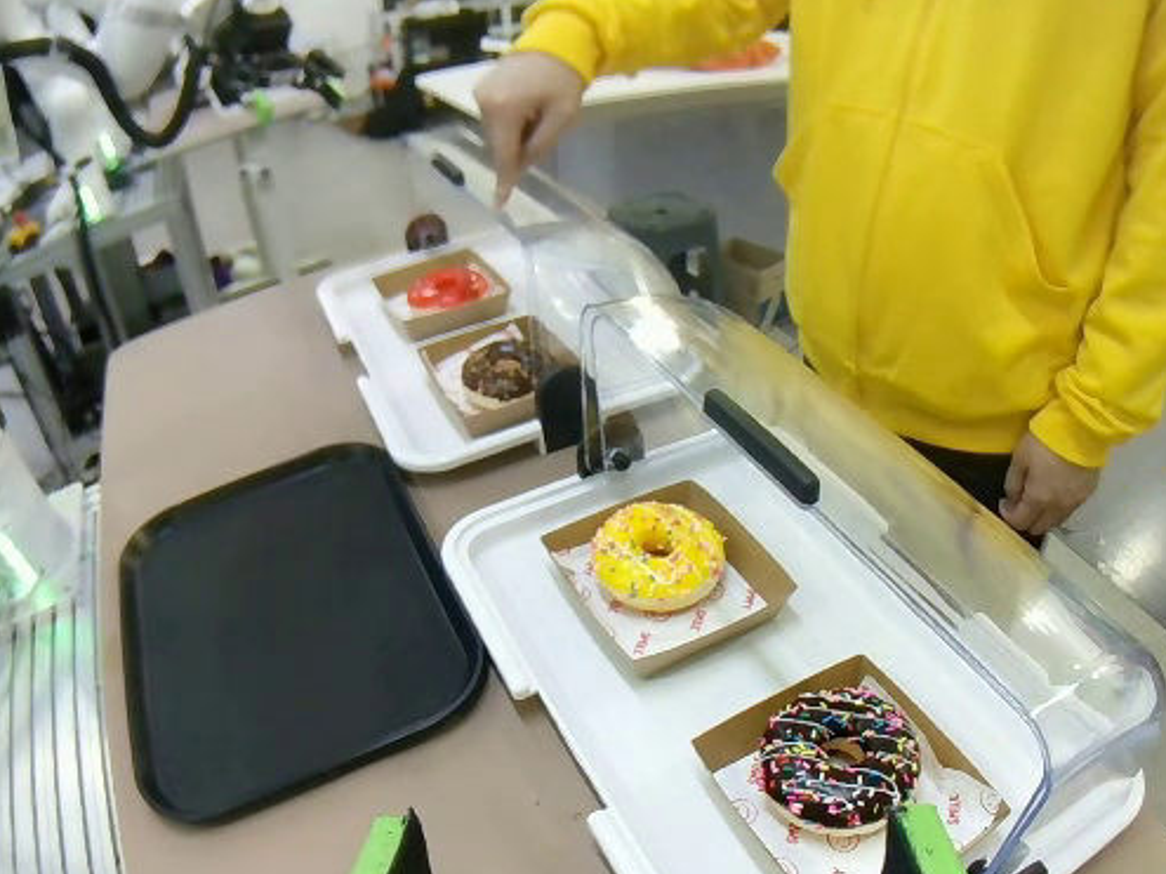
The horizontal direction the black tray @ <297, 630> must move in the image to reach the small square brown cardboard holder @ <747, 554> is right.
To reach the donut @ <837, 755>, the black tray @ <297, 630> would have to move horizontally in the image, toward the right.
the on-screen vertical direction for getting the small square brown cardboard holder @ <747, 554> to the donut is down
